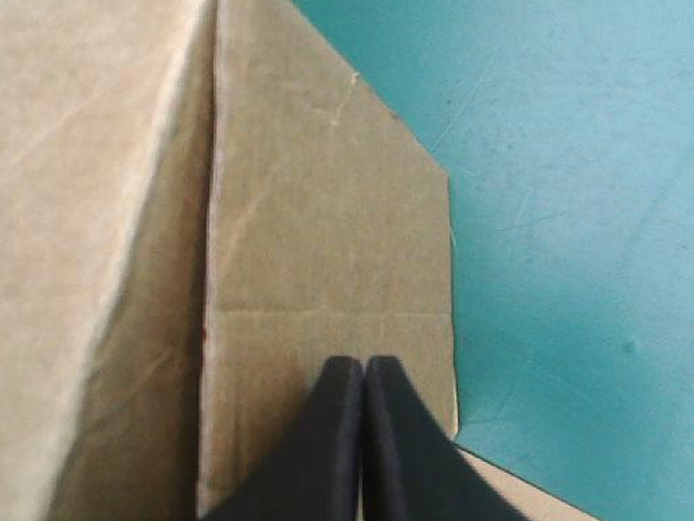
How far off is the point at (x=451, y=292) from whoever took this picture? Approximately 26.4 cm.
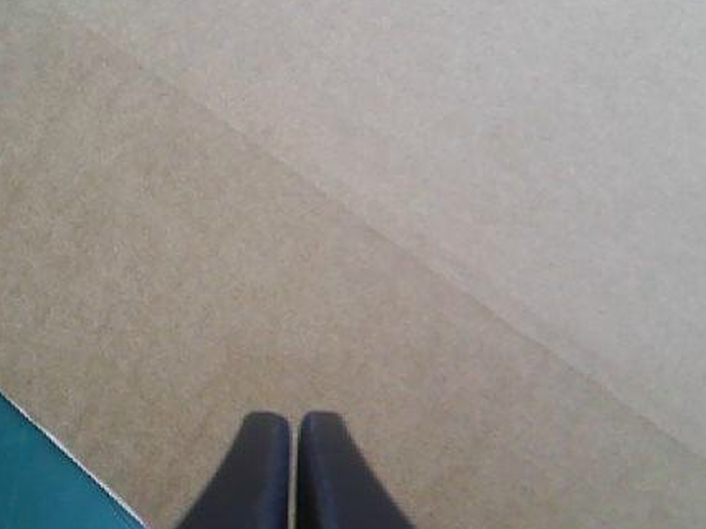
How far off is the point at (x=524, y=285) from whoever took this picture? Approximately 23.5 cm.
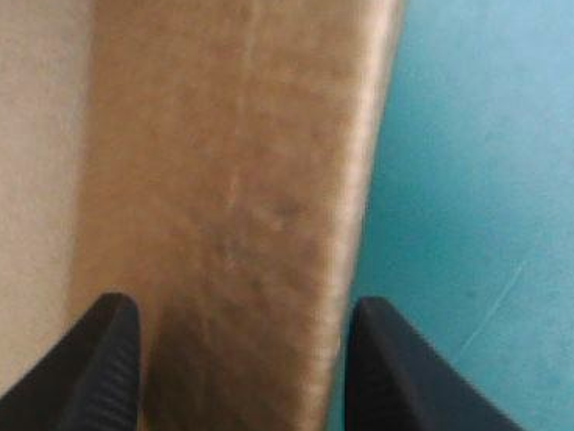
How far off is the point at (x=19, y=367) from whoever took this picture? Approximately 21.3 cm.
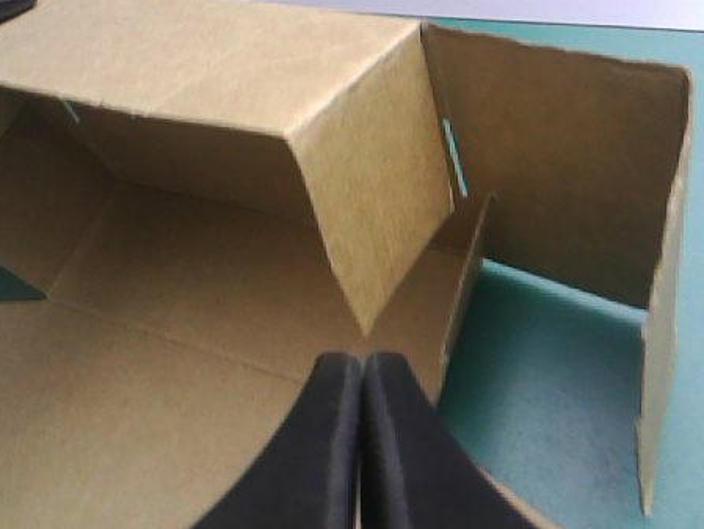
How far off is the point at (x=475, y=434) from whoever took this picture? Approximately 41.3 cm.
